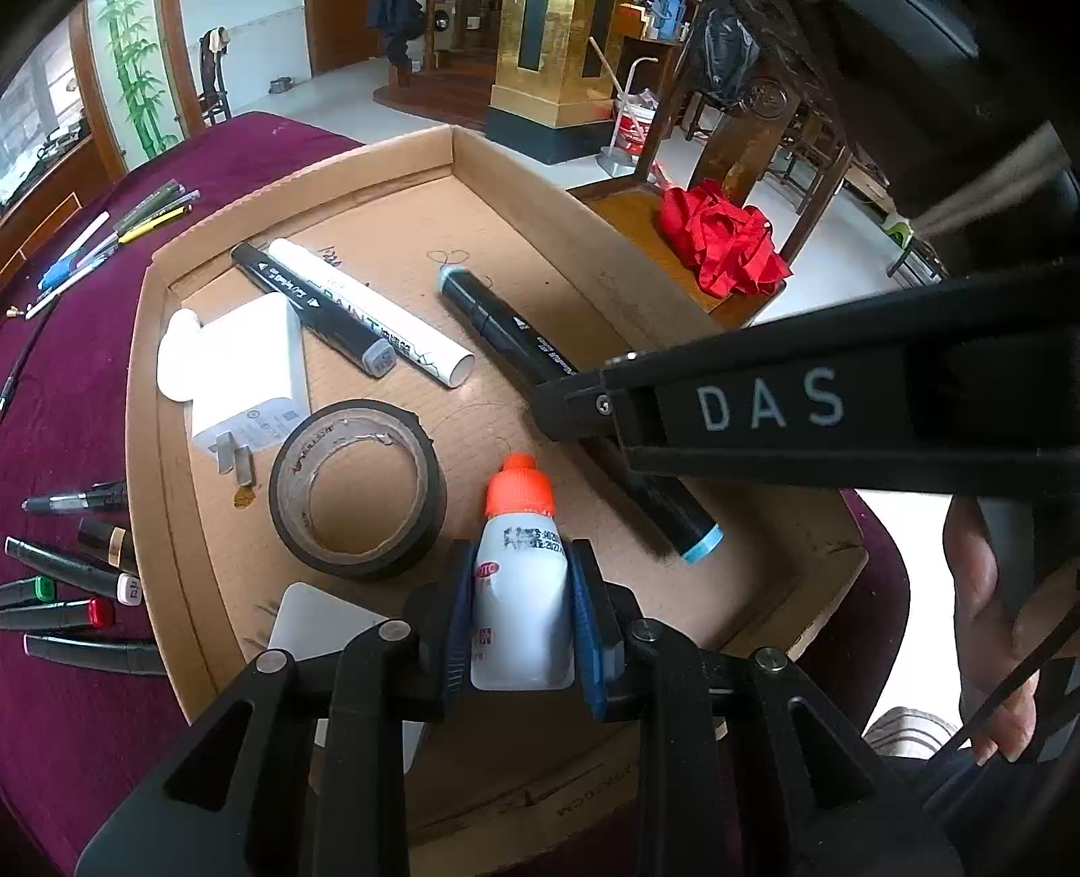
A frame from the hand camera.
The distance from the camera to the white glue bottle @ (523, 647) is 9.5 cm.
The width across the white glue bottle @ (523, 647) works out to 2.4 cm.
